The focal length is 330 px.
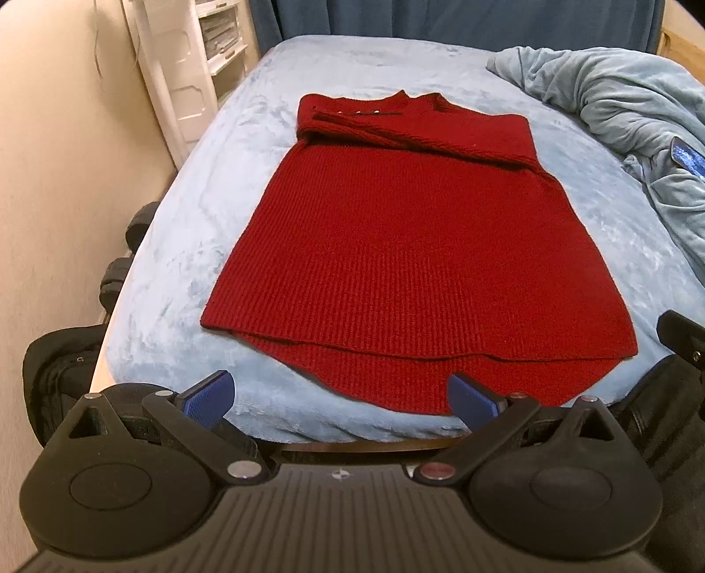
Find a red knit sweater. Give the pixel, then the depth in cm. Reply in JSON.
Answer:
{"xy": [397, 238], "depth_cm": 38.5}

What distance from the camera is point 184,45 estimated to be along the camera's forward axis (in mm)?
759

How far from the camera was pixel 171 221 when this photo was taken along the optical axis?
434 millimetres

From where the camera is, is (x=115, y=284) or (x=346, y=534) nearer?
(x=346, y=534)

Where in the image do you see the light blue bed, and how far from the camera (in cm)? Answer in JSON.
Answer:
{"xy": [212, 212], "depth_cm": 43.8}

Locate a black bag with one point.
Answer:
(57, 375)

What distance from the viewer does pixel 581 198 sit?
0.477m

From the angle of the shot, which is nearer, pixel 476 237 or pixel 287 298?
pixel 287 298

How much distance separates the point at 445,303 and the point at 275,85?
76.6cm

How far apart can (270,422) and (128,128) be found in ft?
3.564

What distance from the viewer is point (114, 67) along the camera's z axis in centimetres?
65.8

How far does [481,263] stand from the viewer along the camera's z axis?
0.365 m

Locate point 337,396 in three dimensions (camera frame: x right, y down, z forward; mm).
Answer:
(-5, 94, 286)

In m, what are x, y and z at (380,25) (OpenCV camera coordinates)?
(0.165, -1.173, 1.088)

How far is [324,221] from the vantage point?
0.403 m

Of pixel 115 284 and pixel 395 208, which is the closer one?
pixel 395 208

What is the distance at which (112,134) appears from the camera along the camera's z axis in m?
0.753

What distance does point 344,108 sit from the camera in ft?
1.842

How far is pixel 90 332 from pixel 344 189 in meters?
0.508

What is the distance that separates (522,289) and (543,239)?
0.374ft
